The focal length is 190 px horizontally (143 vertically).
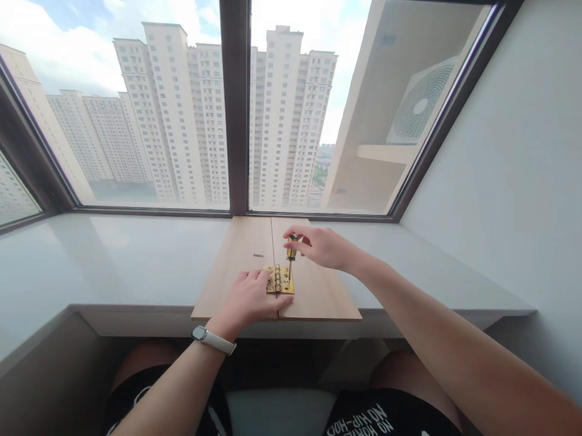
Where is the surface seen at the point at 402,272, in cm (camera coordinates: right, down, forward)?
(49.7, 32.8, 93.5)

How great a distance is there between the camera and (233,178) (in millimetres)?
723

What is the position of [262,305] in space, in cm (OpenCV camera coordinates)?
(-5.4, 21.4, 35.2)

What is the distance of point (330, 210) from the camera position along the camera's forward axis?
1.979 meters

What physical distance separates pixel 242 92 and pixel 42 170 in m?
0.879

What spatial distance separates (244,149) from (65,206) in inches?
35.26

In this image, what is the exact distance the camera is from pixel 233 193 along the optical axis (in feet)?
2.495

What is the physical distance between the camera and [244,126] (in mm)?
621

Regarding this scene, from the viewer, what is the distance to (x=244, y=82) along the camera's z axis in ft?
1.821

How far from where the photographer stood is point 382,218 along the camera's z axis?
0.998 metres

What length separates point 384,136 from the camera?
1.486 meters

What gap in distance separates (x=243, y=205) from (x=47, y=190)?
820mm

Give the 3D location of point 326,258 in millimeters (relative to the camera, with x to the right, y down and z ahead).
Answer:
(51, 82, 300)

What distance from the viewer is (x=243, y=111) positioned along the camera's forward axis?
1.942 ft

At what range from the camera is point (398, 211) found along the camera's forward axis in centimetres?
94.0

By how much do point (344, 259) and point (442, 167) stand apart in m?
0.719
